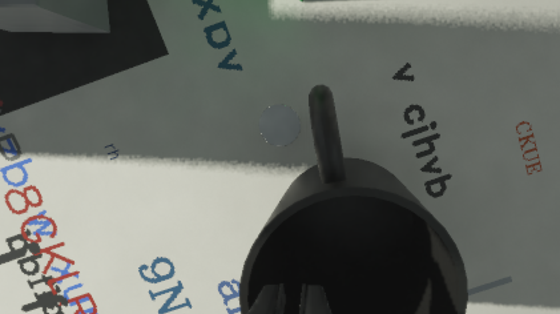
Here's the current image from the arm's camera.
Estimate how far from the lens the mug at (361, 264) is. I need it in m.
0.250m.
Determine whether the spot at pixel (463, 52) is within 0.2m of the end-effector fingertips.
Yep.
How far in the gripper's pointing direction does the spot at pixel (539, 149) lie beyond the fingertips (m)?
0.103m.
Looking at the image, is the mug at (361, 264) situated on the gripper's left or right?
Right.
Relative to the gripper, how far over to the left or right is the spot at pixel (539, 149) (m)?
0.127m right.
